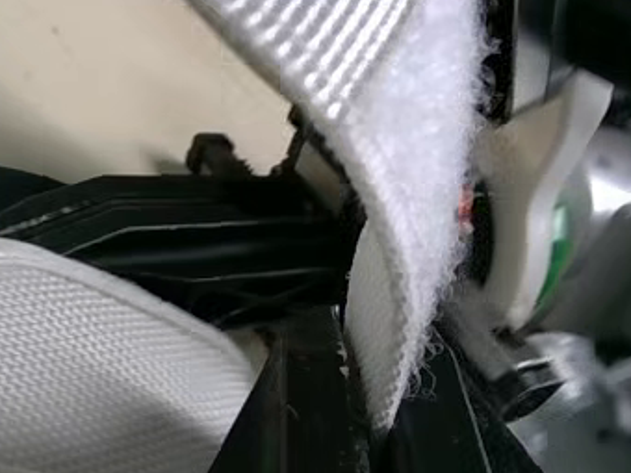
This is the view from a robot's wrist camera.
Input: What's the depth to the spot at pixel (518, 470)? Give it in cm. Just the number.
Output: 6.5
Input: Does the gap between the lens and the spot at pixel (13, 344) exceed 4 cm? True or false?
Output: true
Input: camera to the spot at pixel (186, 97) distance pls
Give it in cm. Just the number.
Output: 25.3
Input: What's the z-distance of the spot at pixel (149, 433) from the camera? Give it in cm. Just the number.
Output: 10.5
